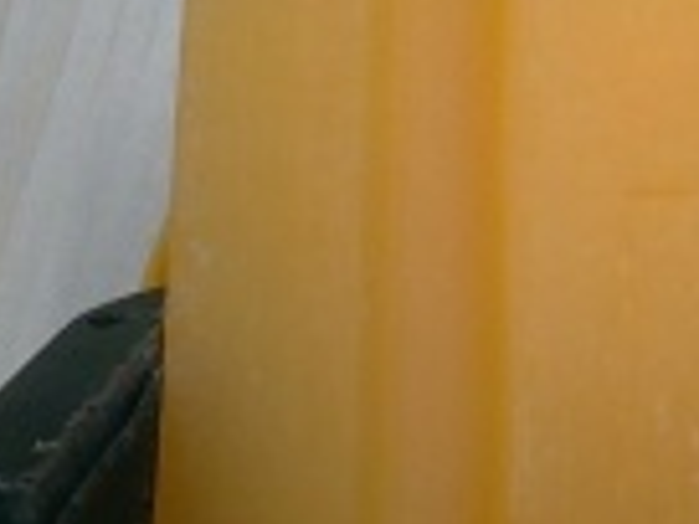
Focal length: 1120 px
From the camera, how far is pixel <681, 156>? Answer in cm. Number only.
7.5

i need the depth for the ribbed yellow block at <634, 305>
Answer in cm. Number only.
7.4

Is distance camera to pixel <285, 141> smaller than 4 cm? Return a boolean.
False

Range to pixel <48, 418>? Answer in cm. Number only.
7.6

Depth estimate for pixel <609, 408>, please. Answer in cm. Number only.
7.3

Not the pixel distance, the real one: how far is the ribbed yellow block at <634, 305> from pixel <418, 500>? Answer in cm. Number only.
2.0

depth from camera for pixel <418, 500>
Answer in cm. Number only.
7.4

